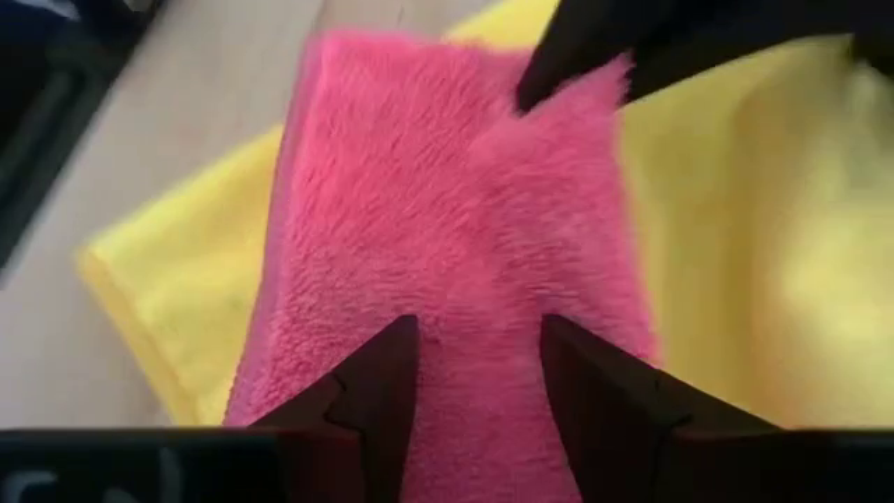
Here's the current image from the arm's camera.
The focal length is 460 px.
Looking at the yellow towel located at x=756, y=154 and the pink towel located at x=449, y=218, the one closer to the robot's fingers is the pink towel.
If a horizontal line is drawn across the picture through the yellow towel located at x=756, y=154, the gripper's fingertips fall below it.
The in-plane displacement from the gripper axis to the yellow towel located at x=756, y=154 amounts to 8.9 cm to the right and 3.5 cm up.
